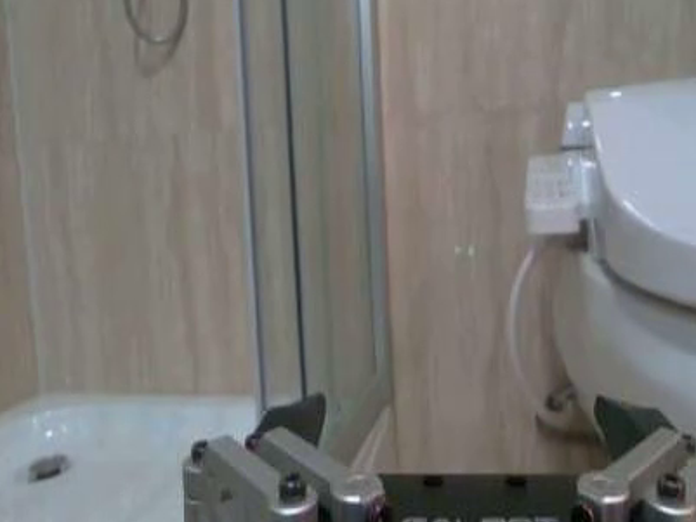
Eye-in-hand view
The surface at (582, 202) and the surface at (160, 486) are 0.836 metres apart.
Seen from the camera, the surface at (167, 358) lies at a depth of 1.336 metres.
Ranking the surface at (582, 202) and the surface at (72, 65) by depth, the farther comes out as the surface at (72, 65).
